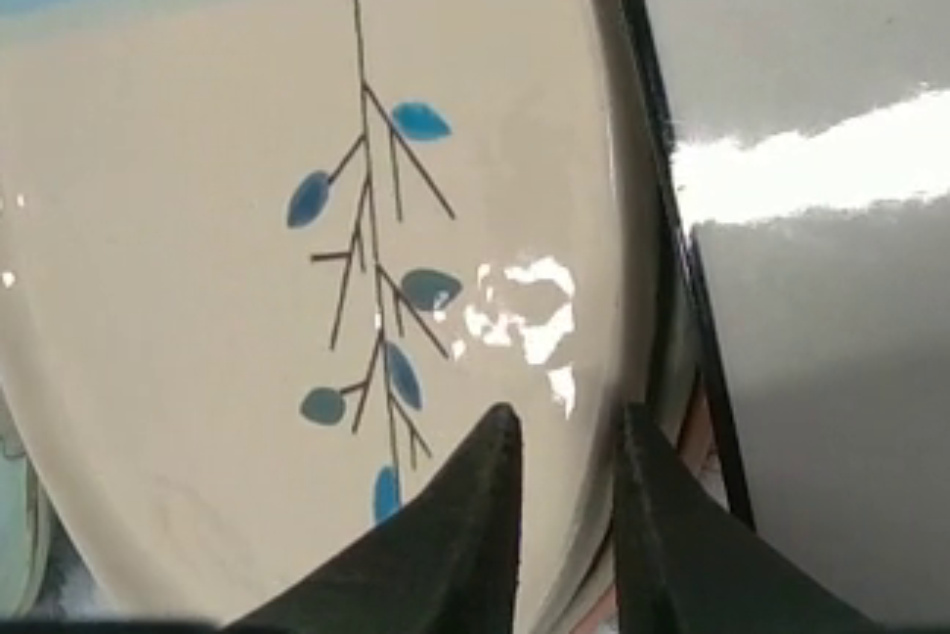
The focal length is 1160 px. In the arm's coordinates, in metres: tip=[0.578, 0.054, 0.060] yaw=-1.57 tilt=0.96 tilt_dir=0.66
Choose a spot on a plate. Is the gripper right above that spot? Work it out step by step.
Plate: pixel (303, 162)
Going straight down, the gripper lands at: (669, 393)
Offset right in the image ≈ -0.070 m
Offset up in the image ≈ 0.030 m
Image right, in the arm's axes = (cos(yaw), sin(yaw)) = (cos(-1.57), sin(-1.57)) = (0.001, -1.000)
Image up, in the arm's axes = (-sin(yaw), cos(yaw)) = (1.000, 0.001)
Move = offset right × image right + offset up × image up = -0.070 × (0.001, -1.000) + 0.030 × (1.000, 0.001) = (0.030, 0.070) m
Goal = tip + move = (0.578, 0.054) + (0.030, 0.070) = (0.608, 0.124) m
Length of the move = √(0.030² + 0.070²) = 0.076 m
Lined up (within 0.02 m)? 0.076 ≥ 0.02, so no
